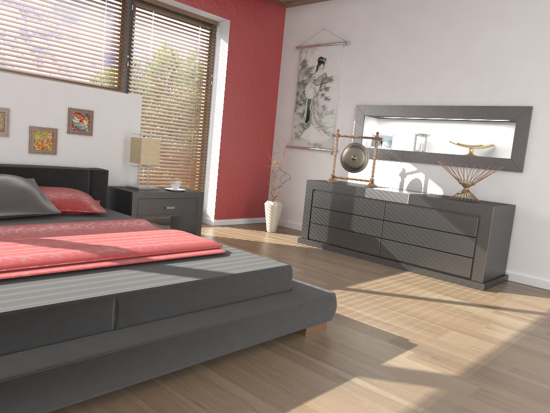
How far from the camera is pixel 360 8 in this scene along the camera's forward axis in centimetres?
470

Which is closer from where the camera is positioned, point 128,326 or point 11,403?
point 11,403

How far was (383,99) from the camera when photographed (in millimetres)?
4540

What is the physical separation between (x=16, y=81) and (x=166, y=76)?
1536 mm

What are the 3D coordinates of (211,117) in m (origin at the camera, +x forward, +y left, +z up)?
(5.04, 0.67, 0.94)

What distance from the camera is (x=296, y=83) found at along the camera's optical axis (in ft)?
17.3

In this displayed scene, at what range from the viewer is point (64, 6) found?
380cm

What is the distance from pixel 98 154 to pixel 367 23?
9.23 feet

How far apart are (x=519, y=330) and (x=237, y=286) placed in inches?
64.2

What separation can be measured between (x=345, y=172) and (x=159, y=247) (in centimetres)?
300

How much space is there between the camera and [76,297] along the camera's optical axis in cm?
154

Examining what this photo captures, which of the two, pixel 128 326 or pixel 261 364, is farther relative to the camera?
pixel 261 364

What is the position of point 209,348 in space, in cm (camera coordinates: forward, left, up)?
(175, 24, -52)

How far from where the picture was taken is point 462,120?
4.21 m

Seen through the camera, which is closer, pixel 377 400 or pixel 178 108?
pixel 377 400

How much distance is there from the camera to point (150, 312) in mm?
1721

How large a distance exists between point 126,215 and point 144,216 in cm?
55

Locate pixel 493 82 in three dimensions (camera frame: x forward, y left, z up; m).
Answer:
(3.86, -1.77, 1.00)

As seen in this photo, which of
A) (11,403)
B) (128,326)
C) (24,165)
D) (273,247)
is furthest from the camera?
(273,247)

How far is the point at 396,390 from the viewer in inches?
70.0

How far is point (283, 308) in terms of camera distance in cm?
204

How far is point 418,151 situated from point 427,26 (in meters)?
1.11

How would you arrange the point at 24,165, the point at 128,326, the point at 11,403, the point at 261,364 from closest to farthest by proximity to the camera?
the point at 11,403
the point at 128,326
the point at 261,364
the point at 24,165
